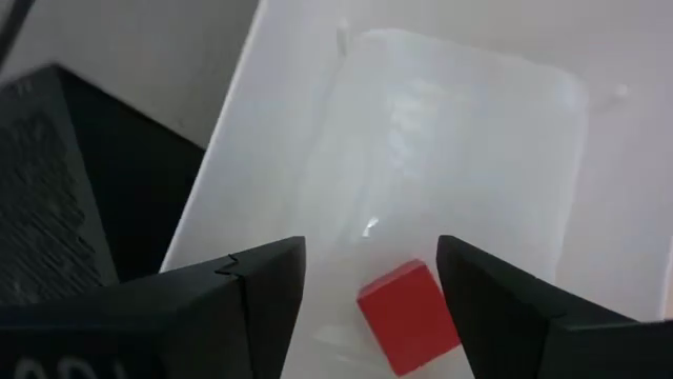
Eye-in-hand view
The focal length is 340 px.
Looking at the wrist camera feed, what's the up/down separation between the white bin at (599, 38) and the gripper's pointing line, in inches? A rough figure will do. Roughly 3 in up.
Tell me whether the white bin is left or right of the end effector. That's right.
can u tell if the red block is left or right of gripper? The red block? right.
